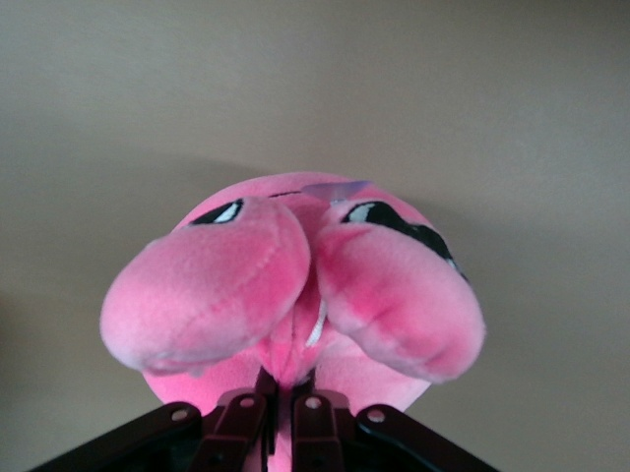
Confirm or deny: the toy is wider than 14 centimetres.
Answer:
no
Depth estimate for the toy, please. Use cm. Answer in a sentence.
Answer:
It's about 12.2 centimetres away.
